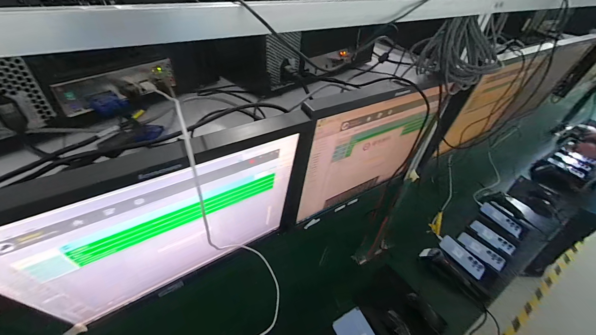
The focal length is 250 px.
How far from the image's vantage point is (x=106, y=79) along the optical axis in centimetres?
40.0

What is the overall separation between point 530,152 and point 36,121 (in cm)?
172.8

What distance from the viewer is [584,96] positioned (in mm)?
1310

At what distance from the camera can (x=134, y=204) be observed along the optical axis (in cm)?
26.7

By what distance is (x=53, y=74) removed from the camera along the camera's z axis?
1.021ft

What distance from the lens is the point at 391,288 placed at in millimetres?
821

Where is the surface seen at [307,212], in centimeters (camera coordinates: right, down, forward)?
(1.9, 9.2, 52.5)

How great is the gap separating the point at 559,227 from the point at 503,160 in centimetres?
32.7

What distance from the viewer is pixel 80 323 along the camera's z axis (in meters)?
0.360

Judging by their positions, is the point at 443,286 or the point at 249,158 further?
the point at 443,286

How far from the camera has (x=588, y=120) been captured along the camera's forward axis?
4.541 feet

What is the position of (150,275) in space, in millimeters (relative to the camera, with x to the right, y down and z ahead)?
(-236, 173, 407)

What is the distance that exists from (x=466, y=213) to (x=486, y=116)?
532 mm

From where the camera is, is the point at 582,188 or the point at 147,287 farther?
the point at 582,188

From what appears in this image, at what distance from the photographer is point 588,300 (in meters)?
1.283

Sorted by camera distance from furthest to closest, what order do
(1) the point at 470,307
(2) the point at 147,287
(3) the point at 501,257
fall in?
(3) the point at 501,257 → (1) the point at 470,307 → (2) the point at 147,287

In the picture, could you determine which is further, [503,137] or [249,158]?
[503,137]

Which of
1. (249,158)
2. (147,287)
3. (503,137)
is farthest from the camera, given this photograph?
(503,137)

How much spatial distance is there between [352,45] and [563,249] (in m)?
1.625

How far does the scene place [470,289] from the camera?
2.693ft

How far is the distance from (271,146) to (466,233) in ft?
3.261

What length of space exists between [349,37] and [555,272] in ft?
5.608

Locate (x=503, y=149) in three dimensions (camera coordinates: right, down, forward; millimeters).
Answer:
(883, -78, 1092)
